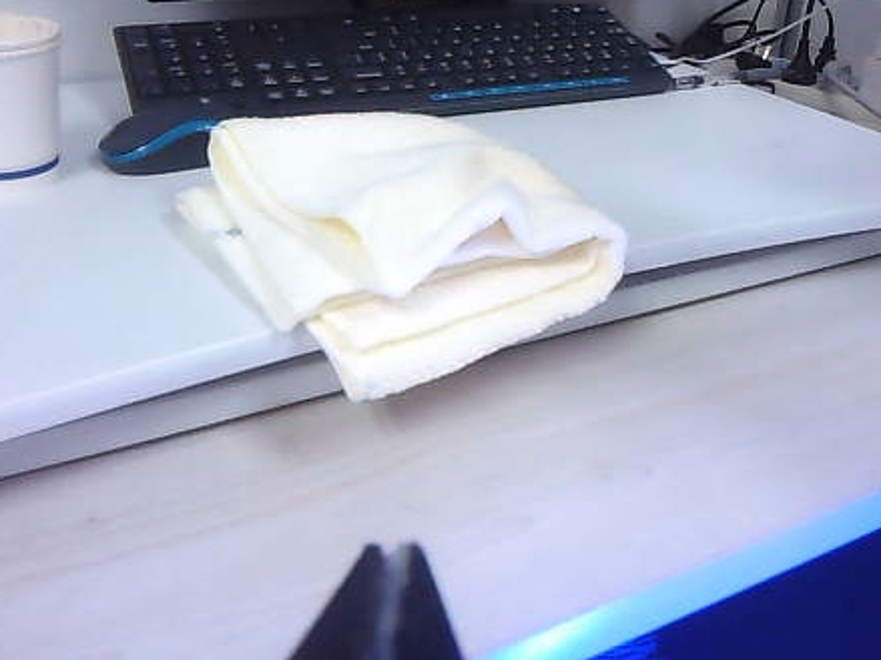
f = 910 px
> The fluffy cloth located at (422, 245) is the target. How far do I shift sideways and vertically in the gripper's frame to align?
left 22 mm / down 137 mm
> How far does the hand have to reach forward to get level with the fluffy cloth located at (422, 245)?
~282 mm
